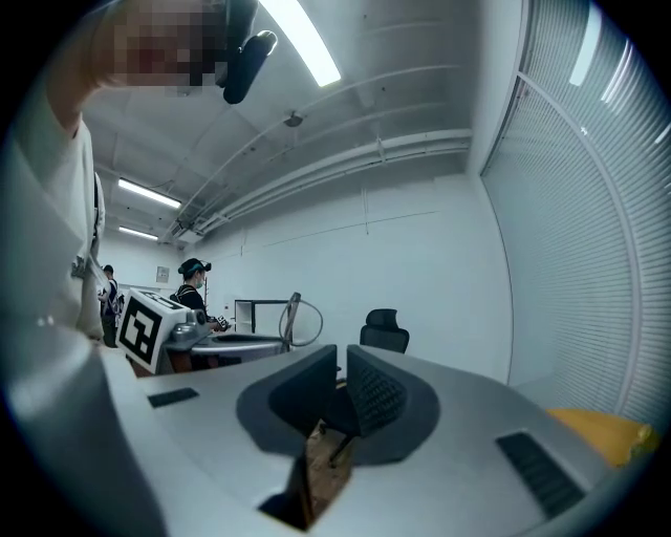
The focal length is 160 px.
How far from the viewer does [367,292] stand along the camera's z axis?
178.0cm

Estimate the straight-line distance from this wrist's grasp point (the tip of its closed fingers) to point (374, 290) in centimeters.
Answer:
170.3

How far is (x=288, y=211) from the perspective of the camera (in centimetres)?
249.8

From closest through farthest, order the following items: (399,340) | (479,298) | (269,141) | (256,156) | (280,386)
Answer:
(280,386)
(399,340)
(479,298)
(269,141)
(256,156)

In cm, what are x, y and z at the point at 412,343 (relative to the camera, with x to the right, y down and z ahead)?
(75.0, 81.2, 150.4)

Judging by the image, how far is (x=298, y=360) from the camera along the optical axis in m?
0.08

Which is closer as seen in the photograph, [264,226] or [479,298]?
[479,298]

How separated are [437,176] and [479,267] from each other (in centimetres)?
122.5

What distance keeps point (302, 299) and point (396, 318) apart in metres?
1.22

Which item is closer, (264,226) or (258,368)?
(258,368)

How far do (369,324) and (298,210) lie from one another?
2.00 m

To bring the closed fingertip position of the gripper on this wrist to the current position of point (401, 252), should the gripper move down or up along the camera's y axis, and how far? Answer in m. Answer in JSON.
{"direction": "up", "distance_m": 0.218}

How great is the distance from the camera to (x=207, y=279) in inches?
128.02

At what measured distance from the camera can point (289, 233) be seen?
2384 mm

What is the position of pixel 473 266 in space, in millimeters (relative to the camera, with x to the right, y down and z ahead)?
(1367, 0, 1371)

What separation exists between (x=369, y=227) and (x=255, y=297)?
2128 mm

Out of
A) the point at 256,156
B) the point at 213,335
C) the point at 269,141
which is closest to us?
the point at 213,335

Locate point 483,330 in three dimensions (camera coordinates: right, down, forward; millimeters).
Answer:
(1440, 649, 1221)

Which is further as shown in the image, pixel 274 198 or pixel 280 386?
pixel 274 198

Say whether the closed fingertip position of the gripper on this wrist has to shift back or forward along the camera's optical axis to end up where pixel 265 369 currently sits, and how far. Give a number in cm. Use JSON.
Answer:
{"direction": "back", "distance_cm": 4.0}

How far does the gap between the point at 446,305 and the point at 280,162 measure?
319.9cm

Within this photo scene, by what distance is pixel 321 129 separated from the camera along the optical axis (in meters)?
1.74

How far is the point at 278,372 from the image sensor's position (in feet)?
0.21

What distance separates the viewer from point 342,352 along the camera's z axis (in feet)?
5.80

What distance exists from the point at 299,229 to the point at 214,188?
7.949 ft

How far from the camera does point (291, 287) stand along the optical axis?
218.6 cm

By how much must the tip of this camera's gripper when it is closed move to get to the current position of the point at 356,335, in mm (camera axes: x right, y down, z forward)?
(183, 734, 1633)
